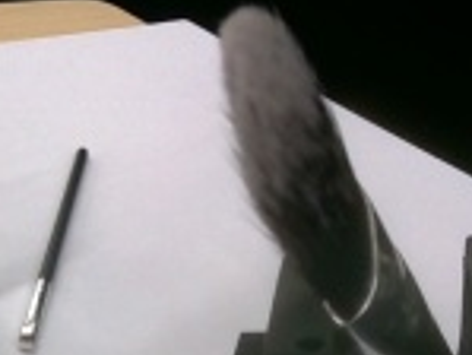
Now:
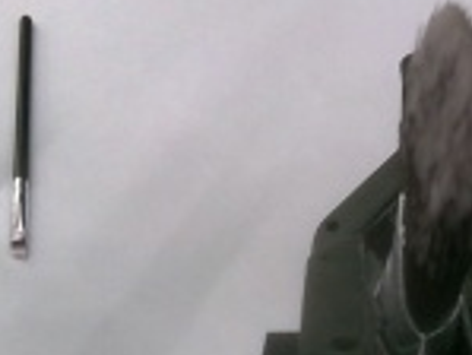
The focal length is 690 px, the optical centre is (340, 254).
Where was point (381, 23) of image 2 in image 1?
[405, 210]
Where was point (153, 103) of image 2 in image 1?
[184, 239]
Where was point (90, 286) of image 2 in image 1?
out of view
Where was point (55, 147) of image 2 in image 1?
[83, 260]
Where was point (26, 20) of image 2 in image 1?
[83, 152]
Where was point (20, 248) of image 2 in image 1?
[27, 343]
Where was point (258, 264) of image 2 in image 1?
out of view
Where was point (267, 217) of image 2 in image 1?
out of view
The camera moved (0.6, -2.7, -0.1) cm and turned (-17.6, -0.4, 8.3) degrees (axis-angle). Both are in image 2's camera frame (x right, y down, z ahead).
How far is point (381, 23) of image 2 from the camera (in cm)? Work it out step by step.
Same point in image 1: (405, 210)
Lens distortion: small
Corrected for the turn = (405, 210) rotated by (17.6, 0.4, -8.3) degrees = (391, -24)
Shift in y = -24 - 23 = -47 px
Pixels from centre = -24 - 254 = -278 px
Depth = (focal length · move down - pixels from centre · move ahead) / shift = (690 · (-2.7) - (-278) · (-0.1)) / (-47) = (-1863 - 27.8) / (-47) = -1890.8 / (-47) = 40.2 cm
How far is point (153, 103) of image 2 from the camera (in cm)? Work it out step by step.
Same point in image 1: (184, 239)
Lens distortion: small
Corrected for the turn = (184, 239) rotated by (17.6, 0.4, -8.3) degrees = (165, 44)
Shift in y = 44 - 103 = -59 px
Pixels from centre = 44 - 254 = -210 px
Depth = (focal length · move down - pixels from centre · move ahead) / shift = (690 · (-2.7) - (-210) · (-0.1)) / (-59) = (-1863 - 21) / (-59) = -1884 / (-59) = 31.9 cm
